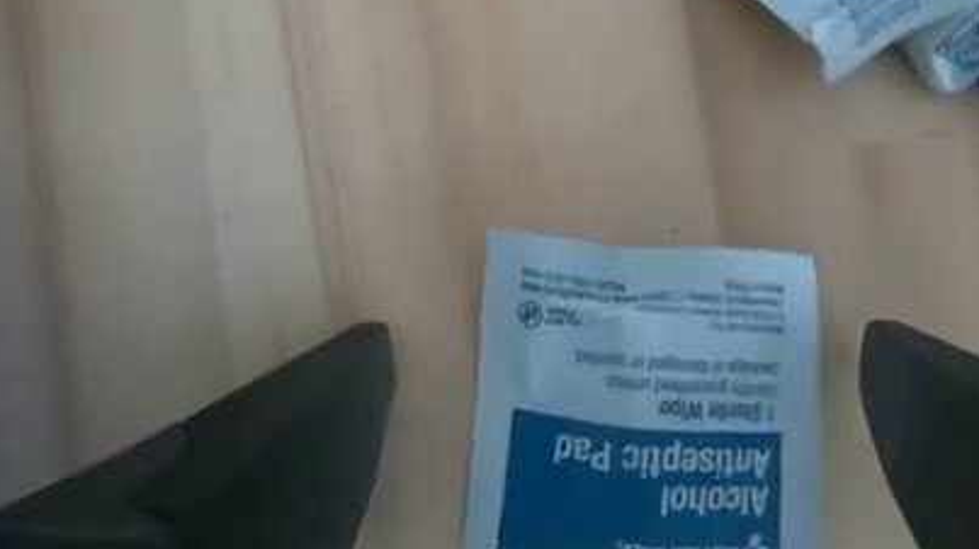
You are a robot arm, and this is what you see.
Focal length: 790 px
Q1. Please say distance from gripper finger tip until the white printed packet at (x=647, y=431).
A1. 1.0 cm.

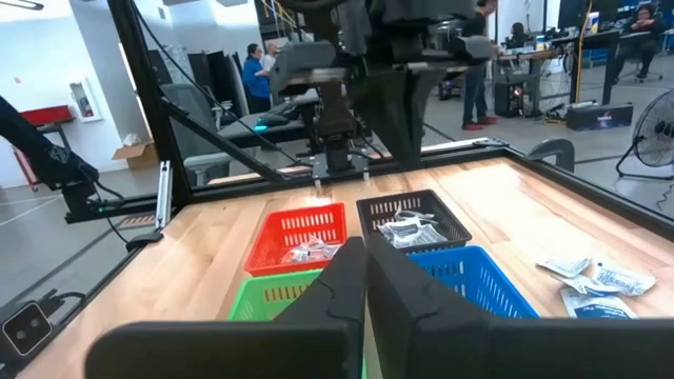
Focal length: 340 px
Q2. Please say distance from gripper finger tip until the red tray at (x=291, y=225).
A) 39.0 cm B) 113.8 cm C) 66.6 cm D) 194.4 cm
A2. A) 39.0 cm

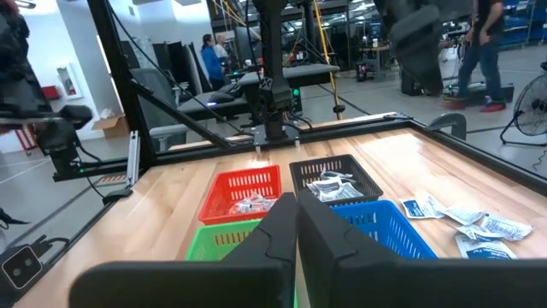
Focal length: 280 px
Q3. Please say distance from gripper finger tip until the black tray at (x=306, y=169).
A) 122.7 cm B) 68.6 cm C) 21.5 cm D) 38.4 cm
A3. D) 38.4 cm

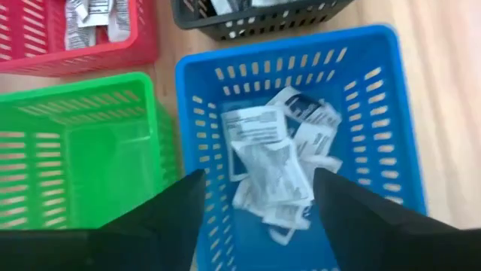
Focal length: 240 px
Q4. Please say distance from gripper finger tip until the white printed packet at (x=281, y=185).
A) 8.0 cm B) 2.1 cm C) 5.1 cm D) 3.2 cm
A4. C) 5.1 cm

